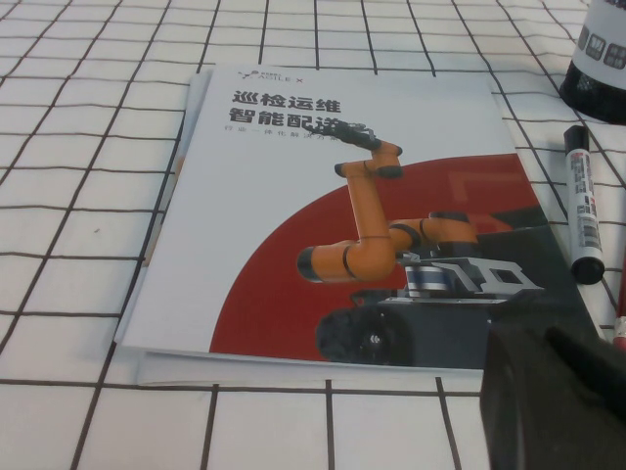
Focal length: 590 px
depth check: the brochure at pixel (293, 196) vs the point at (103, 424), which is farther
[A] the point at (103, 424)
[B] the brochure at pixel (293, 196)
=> [B]
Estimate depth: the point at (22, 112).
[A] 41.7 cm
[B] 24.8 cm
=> [A]
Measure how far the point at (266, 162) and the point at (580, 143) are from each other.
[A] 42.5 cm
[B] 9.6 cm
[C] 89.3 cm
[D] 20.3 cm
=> [D]
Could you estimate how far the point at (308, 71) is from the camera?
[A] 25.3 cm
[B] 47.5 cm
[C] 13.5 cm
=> [B]
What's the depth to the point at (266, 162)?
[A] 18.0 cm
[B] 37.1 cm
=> [B]
